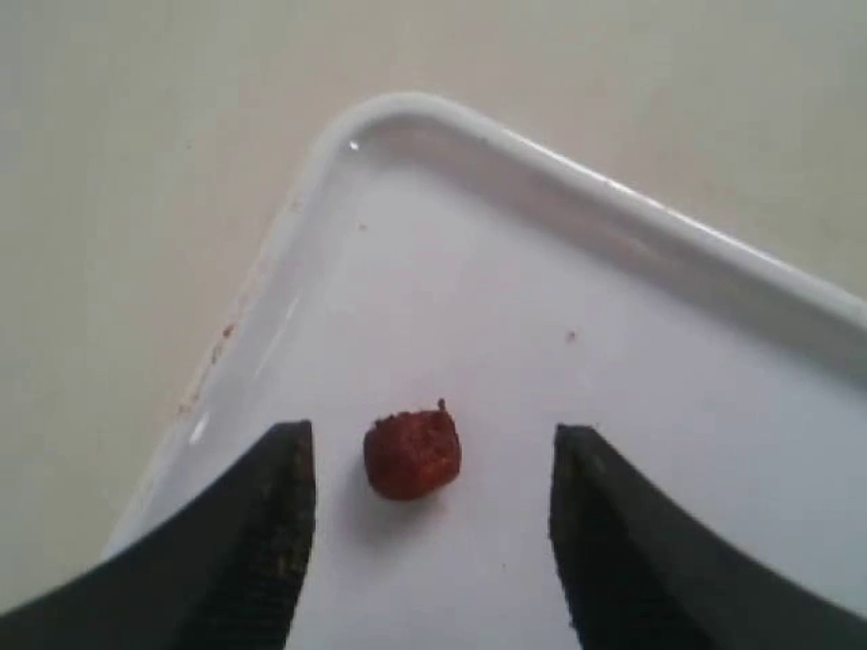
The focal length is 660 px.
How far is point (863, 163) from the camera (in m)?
0.179
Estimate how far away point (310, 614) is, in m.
0.190
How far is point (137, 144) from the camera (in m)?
0.208
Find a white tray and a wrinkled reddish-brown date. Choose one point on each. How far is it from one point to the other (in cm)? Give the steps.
White tray: at (447, 260), depth ≈ 19.1 cm
Wrinkled reddish-brown date: at (411, 447), depth ≈ 16.9 cm
Gap across the image ≈ 5.0 cm
Depth gap = 19.1 - 16.9 = 2.2 cm
Distance = sqrt(gap across the image^2 + depth gap^2) = sqrt(5.0^2 + 2.2^2) = 5.5 cm
